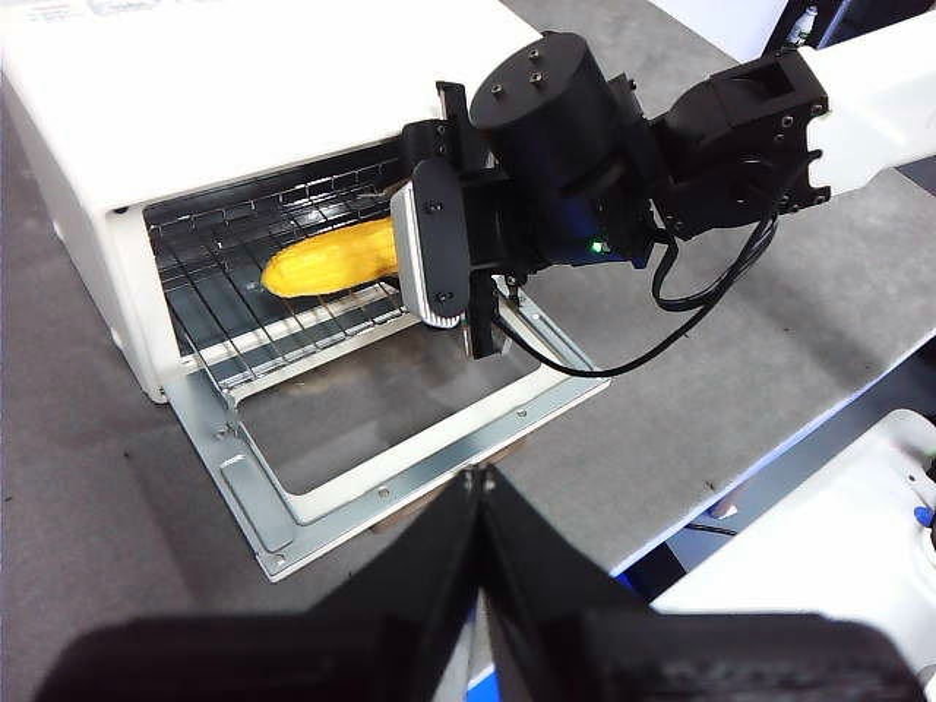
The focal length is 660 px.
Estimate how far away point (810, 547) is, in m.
0.501
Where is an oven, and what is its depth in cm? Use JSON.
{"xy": [221, 88], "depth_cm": 39.6}
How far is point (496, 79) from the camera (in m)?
0.305
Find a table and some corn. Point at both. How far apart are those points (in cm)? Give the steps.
Table: pixel (88, 499), depth ≈ 43.1 cm
Corn: pixel (325, 263), depth ≈ 43.6 cm
Offset in the image plane ≈ 21.5 cm
Depth offset = 43.6 − 43.1 = 0.5 cm
Distance = √(offset in the image plane² + depth offset²) = √(21.5² + 0.5²) = 21.5 cm
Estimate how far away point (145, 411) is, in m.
0.476
